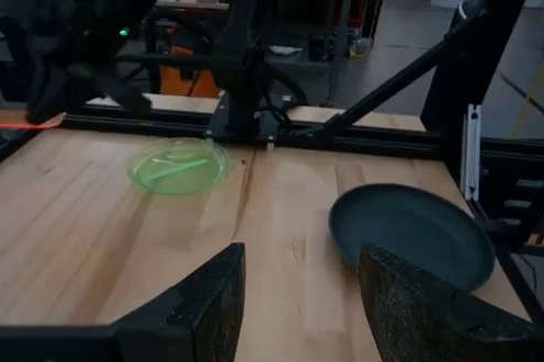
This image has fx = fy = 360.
Prompt: Distance from the jaw tips to the black plate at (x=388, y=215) along the approach axis?
Response: 360 millimetres

Prompt: Am I to the right of the black plate, meaning I should slide left?
Response: no

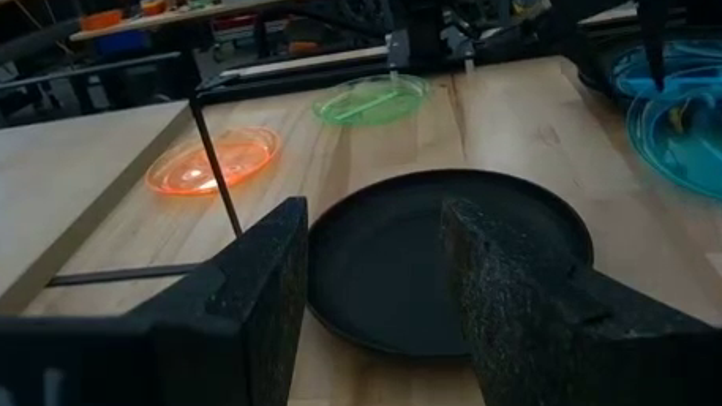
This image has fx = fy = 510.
Prompt: Distance from the jaw tips to the black plate at (x=381, y=302) along the approach axis?
Response: 183 millimetres

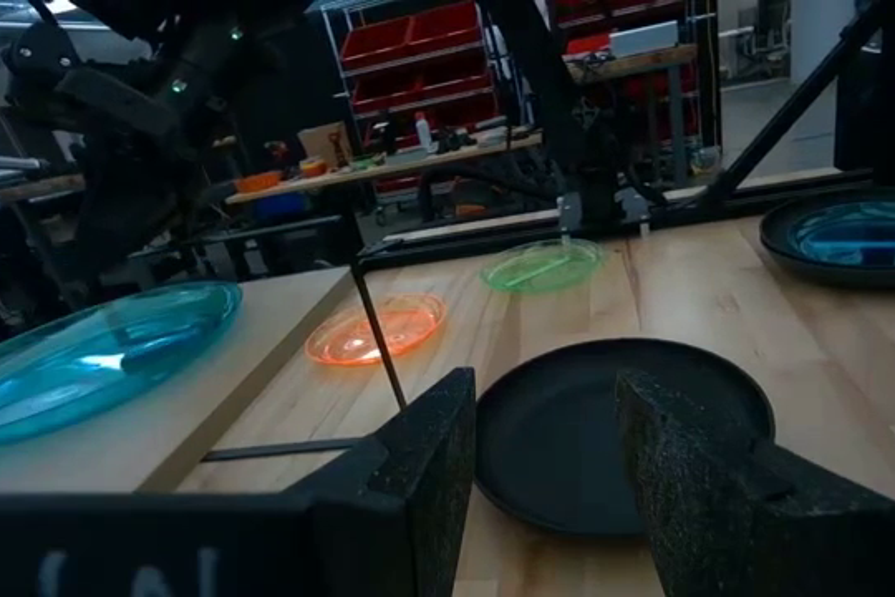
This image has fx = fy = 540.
Prompt: Distance from the jaw tips to the blue plate at (x=83, y=364) along the approach axis?
Response: 150 millimetres

